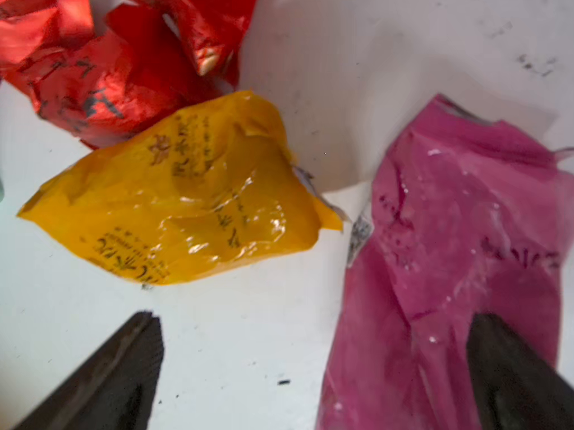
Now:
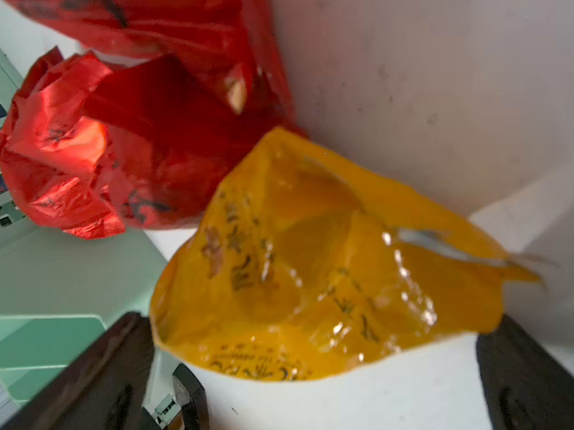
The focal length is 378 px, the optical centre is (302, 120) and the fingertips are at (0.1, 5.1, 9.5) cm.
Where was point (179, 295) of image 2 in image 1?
[114, 172]
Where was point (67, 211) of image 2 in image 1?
out of view
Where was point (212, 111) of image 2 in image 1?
[178, 64]
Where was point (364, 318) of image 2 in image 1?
[234, 230]
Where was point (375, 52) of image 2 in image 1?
[298, 81]
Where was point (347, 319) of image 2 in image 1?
[220, 232]
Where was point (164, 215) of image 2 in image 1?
[110, 117]
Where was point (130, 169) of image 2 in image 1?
[111, 73]
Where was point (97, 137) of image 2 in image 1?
[36, 35]
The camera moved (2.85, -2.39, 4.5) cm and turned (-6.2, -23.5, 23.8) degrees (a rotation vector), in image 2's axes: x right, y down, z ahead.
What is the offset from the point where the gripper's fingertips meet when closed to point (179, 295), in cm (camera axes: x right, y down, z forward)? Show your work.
In image 1: (114, 172)
Lens distortion: small
Without the rotation = (114, 172) rotated by (6.2, 23.5, -23.8) degrees = (304, 162)
Parallax in y = 162 - 295 = -133 px
Pixels from centre = 162 - 120 = 42 px
Depth = (focal length × move down - pixels from centre × move ahead) / parallax = (378 × (-2.39) - 42 × 4.5) / (-133) = (-903.42 - 189) / (-133) = -1092.42 / (-133) = 8.2 cm
Right of the camera ≈ -2.7 cm
Down from the camera ≈ 3.6 cm
Offset = (right, down, depth) - fingertips = (-2.7, 3.6, 8.2) - (0.1, 5.1, 9.5) = (-2.8, -1.5, -1.3) cm
Would closing now pinch that exact spot? no
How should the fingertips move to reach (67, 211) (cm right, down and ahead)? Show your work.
In image 1: out of view, so can't triangulate
Depth ≈ 19.0 cm
Right of the camera ≈ -11.8 cm
Down from the camera ≈ 4.3 cm
Offset = (right, down, depth) - fingertips = (-11.8, 4.3, 19.0) - (0.1, 5.1, 9.5) = (-11.9, -0.8, 9.5) cm
Would closing now pinch that exact spot? no
